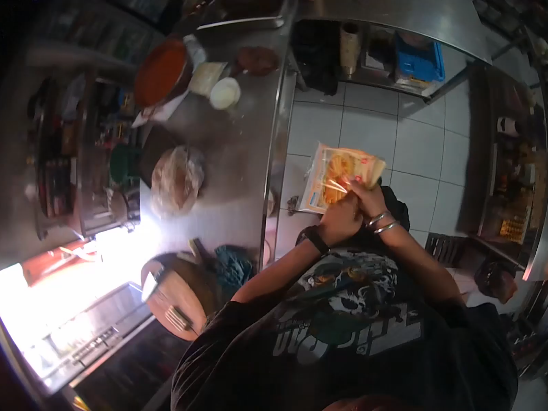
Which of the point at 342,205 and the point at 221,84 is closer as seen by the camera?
the point at 342,205

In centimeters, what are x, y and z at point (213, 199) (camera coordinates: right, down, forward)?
(-20.1, -2.0, 68.1)

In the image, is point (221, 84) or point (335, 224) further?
point (221, 84)

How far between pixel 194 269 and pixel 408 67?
1511 mm

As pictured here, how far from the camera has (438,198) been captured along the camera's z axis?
1127 mm

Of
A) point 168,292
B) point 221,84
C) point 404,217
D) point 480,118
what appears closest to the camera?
point 221,84

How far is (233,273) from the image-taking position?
2.252 ft

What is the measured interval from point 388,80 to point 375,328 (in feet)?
4.436

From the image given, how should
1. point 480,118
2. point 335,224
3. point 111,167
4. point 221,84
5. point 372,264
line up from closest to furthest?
point 372,264, point 335,224, point 221,84, point 480,118, point 111,167

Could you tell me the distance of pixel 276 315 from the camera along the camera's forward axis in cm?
27.1

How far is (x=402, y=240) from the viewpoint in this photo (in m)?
0.378

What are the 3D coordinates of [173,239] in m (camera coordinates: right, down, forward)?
(-0.404, 0.134, 0.769)

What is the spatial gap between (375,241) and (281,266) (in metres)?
0.235

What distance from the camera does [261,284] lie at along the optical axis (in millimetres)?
430

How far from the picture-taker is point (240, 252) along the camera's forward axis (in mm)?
668

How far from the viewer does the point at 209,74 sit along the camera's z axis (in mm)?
573

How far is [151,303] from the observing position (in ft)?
2.546

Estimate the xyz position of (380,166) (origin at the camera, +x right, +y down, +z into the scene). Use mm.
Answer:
(236, -88, 422)

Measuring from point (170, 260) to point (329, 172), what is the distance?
0.643 meters

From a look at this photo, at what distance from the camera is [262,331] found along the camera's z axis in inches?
9.63

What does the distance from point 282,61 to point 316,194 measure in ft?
1.410

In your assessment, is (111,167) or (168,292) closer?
(168,292)

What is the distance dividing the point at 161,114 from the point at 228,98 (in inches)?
10.30
